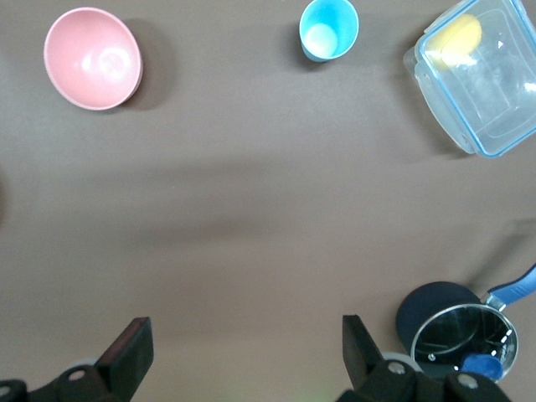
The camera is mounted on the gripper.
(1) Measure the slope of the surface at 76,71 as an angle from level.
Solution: 38 deg
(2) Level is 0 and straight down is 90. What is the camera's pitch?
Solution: 77 deg
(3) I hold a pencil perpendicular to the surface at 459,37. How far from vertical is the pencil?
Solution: 10 deg
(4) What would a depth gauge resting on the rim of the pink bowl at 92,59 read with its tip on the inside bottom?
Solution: 3.6 centimeters
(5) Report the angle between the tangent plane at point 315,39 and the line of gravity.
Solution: 83 deg
